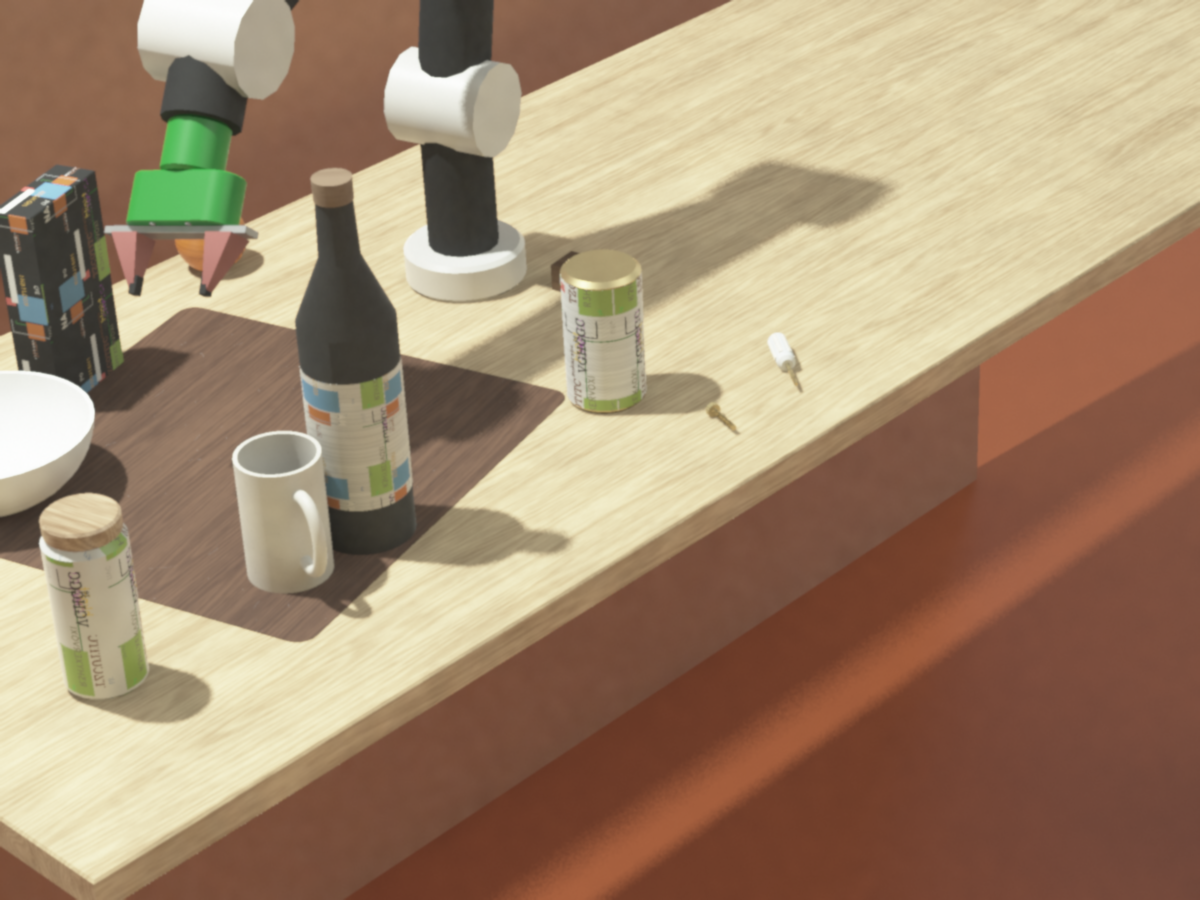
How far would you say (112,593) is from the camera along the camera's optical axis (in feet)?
6.52

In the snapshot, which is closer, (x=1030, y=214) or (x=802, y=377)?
(x=802, y=377)

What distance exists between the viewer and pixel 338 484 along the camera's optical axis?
2.15 m

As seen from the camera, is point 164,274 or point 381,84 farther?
point 381,84

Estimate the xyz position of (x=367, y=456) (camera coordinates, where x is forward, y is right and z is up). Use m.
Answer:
(2.137, -0.174, -0.005)

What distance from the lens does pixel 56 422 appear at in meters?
2.32

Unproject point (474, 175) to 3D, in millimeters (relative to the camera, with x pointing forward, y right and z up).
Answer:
(2490, -110, 240)

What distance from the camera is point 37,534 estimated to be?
7.306 ft

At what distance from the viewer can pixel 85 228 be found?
7.770 ft

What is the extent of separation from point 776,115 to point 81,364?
79.7 centimetres

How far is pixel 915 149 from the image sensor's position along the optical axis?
2757 millimetres

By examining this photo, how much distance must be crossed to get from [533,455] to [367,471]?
197 millimetres

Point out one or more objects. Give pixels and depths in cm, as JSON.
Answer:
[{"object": "bottle", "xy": [354, 382], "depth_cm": 210.3}, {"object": "can", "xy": [603, 331], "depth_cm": 230.5}]

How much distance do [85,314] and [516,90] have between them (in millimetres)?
421

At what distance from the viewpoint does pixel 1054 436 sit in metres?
4.12

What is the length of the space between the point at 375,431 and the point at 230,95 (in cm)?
28.5

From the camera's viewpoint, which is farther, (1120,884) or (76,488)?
(1120,884)

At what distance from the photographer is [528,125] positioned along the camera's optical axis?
2845mm
